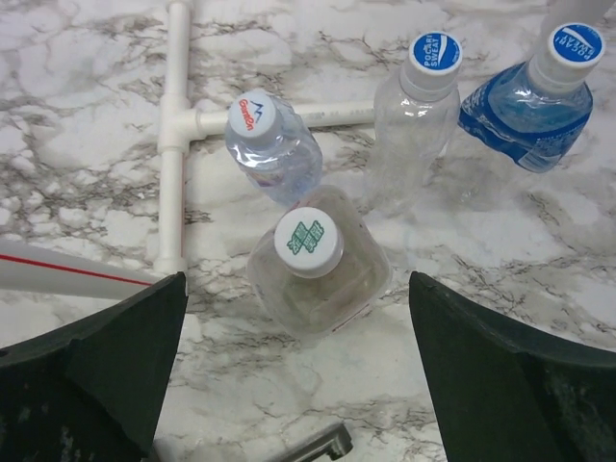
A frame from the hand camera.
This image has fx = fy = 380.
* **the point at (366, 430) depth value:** 35.2 cm
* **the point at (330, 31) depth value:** 45.8 cm
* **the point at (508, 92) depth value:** 24.2 cm
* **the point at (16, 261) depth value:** 18.4 cm
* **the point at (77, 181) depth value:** 44.1 cm
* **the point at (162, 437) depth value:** 36.7 cm
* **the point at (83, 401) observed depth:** 8.1 cm
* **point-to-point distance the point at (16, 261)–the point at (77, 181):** 29.7 cm
